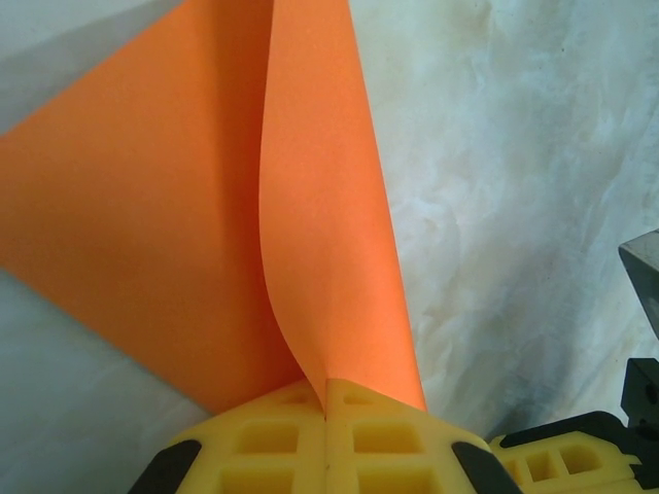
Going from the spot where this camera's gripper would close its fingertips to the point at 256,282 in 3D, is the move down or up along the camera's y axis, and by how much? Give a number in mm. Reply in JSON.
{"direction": "up", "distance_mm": 28}

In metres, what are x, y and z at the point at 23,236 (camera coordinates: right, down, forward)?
(-0.043, -0.002, 0.058)

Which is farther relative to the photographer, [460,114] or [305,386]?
[460,114]

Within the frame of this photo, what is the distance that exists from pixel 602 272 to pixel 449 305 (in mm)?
119

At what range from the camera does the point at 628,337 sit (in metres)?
0.231

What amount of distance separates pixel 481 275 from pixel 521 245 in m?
0.025

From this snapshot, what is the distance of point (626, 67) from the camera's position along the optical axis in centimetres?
17.2

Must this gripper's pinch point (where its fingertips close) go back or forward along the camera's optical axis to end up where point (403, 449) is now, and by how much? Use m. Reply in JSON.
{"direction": "back", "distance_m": 0.022}

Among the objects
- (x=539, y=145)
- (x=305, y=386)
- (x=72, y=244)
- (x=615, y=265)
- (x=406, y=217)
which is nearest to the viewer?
(x=72, y=244)

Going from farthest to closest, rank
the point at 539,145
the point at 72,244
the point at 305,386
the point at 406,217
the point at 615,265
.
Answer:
1. the point at 615,265
2. the point at 539,145
3. the point at 406,217
4. the point at 305,386
5. the point at 72,244

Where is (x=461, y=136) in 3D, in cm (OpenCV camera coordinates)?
(3.9, -3.2, 11.3)

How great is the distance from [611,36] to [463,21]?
0.314ft

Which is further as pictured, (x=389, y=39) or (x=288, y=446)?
(x=389, y=39)

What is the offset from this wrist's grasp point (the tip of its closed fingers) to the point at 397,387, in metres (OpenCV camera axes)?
(0.019, 0.003, 0.016)

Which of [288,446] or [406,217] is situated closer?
[288,446]

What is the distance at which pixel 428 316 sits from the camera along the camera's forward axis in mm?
117

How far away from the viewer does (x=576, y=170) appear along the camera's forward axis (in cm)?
15.8

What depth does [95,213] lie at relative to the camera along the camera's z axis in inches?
2.47

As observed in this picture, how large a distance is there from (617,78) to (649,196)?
82 millimetres

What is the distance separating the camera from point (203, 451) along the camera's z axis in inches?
2.39

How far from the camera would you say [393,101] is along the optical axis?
9.6 centimetres

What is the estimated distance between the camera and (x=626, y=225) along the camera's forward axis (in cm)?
20.2

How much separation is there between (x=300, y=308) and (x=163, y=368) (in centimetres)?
2.9

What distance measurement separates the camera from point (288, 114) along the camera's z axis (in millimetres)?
79

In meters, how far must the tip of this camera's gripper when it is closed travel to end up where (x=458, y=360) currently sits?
0.057

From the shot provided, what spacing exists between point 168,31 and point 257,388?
68 mm

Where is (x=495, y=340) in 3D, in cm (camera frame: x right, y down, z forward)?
(6.1, 3.2, 14.2)
